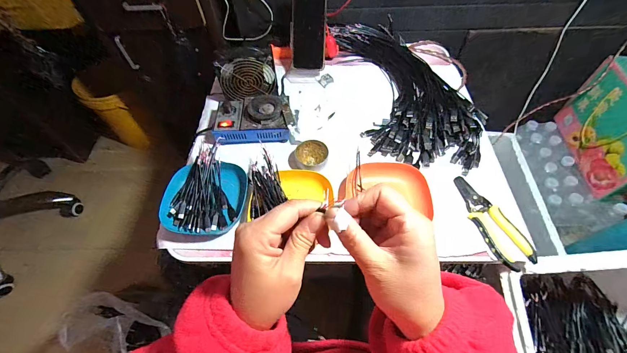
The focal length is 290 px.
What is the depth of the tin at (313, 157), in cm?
55.6
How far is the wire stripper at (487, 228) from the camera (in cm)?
47.7
